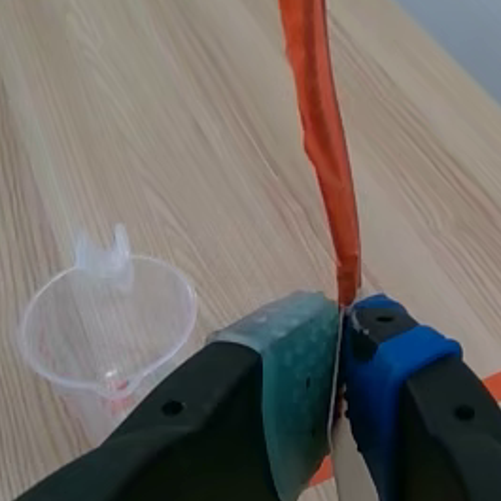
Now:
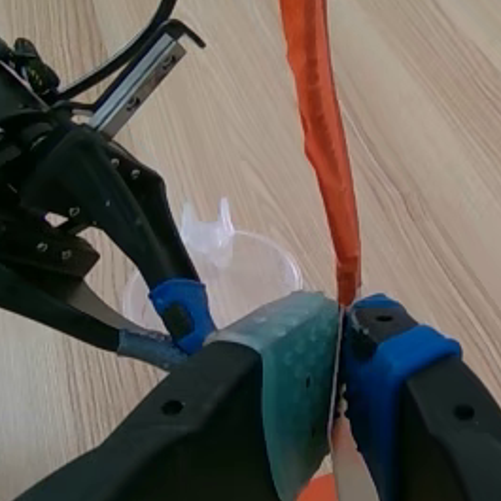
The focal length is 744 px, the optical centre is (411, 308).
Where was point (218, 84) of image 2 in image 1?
[118, 109]
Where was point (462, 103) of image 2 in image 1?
[361, 116]
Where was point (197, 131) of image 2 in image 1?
[98, 157]
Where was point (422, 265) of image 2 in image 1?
[325, 276]
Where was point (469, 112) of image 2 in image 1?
[369, 125]
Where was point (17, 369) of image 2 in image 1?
out of view
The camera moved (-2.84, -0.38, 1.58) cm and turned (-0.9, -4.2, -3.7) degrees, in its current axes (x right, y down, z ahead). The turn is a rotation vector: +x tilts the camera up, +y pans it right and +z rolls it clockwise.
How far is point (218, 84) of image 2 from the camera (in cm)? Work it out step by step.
Same point in image 1: (118, 109)
Lens distortion: small
With the camera's turn undone = (118, 109) rotated by (0.9, 4.2, 3.7) degrees = (192, 85)
Disparity in x = 192 - 218 = -26 px
Pixels from centre = 192 - 411 = -219 px
Depth = (focal length × move right - pixels from centre × move ahead) / disparity = (744 × (-2.84) - (-219) × 1.58) / (-26) = (-2112.96 - (-346.02)) / (-26) = -1766.94 / (-26) = 68.0 cm
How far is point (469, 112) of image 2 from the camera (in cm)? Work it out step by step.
Same point in image 1: (369, 125)
Lens distortion: small
With the camera's turn undone = (369, 125) rotated by (0.9, 4.2, 3.7) degrees = (436, 112)
Disparity in x = 436 - 469 = -33 px
Pixels from centre = 436 - 411 = 25 px
Depth = (focal length × move right - pixels from centre × move ahead) / disparity = (744 × (-2.84) - 25 × 1.58) / (-33) = (-2112.96 - 39.5) / (-33) = -2152.46 / (-33) = 65.2 cm
